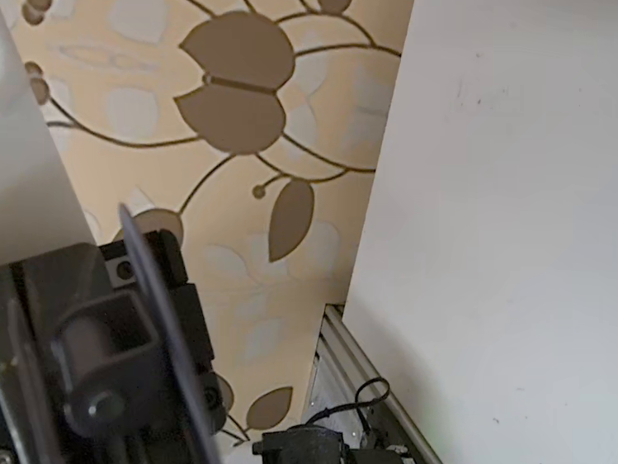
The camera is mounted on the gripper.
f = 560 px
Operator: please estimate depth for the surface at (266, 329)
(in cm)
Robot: 80.4 centimeters
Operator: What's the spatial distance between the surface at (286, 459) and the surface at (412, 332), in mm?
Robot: 179 millimeters
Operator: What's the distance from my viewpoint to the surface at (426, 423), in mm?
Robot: 520 millimeters
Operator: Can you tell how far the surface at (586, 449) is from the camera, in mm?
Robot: 348 millimeters
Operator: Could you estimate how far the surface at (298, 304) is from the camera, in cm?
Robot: 80.4 centimeters
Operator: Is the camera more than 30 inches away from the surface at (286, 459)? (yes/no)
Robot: No
